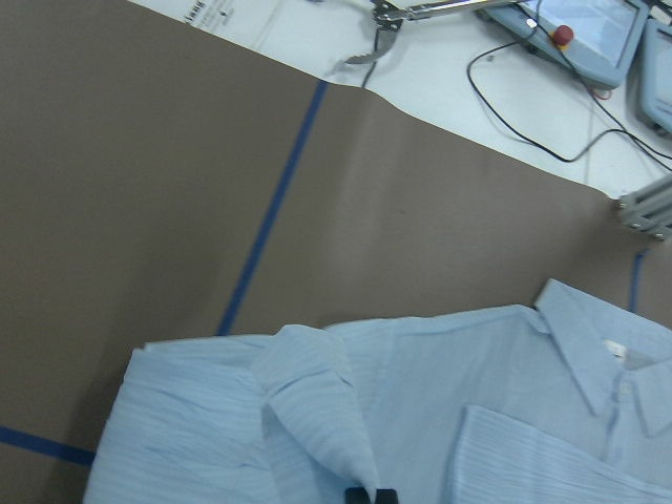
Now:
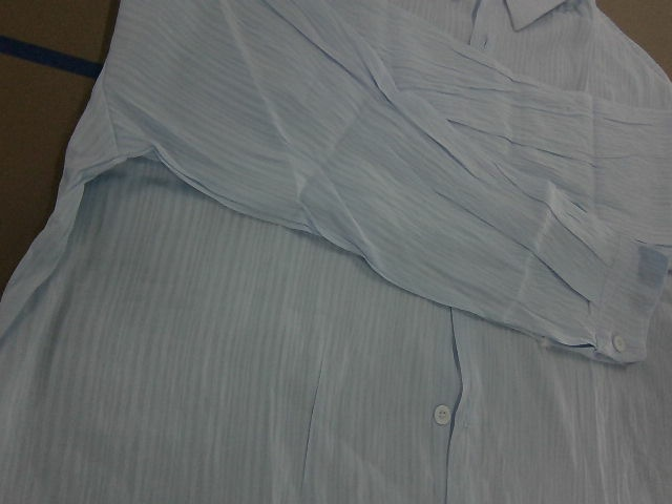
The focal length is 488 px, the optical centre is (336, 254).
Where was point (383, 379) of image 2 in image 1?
out of view
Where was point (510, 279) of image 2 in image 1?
out of view
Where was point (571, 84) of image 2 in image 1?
out of view
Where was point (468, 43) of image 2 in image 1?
[604, 459]
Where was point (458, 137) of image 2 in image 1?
out of view
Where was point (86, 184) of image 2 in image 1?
out of view
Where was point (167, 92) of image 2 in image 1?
out of view
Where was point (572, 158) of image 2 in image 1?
out of view
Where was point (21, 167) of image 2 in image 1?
out of view
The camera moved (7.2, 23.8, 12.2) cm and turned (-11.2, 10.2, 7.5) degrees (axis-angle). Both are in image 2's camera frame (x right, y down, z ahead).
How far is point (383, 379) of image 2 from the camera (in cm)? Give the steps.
Same point in image 1: out of view, so can't triangulate
Depth by eye ≈ 31.0 cm
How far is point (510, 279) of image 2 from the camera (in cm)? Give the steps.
Same point in image 1: out of view, so can't triangulate
Depth by eye ≈ 36.6 cm
